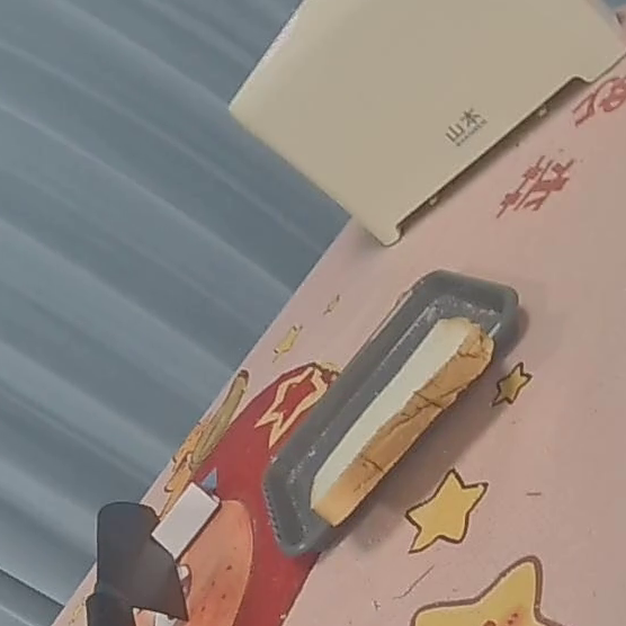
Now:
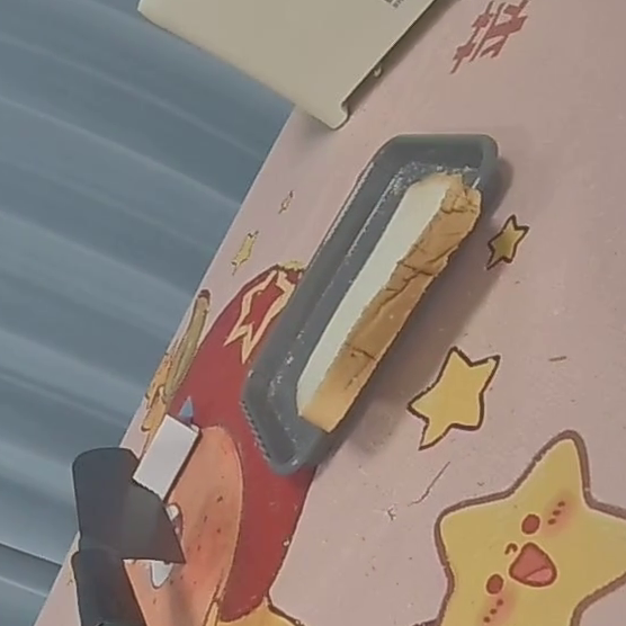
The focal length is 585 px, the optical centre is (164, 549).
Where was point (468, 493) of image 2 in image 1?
[443, 596]
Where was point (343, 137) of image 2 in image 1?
[392, 256]
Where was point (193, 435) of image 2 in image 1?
[213, 504]
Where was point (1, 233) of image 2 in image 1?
[60, 279]
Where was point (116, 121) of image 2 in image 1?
[186, 192]
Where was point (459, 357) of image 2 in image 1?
[455, 478]
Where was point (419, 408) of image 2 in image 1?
[415, 516]
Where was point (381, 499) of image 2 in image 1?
[370, 590]
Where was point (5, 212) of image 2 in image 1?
[67, 259]
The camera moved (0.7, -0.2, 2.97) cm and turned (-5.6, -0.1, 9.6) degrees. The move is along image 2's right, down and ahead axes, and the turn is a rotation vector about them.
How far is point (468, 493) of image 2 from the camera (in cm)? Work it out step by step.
Match in image 1: (443, 596)
Lens distortion: too large to triangulate
Depth ≈ 15.4 cm
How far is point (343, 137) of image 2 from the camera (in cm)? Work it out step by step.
Match in image 1: (392, 256)
Lens distortion: too large to triangulate
Depth ≈ 32.8 cm
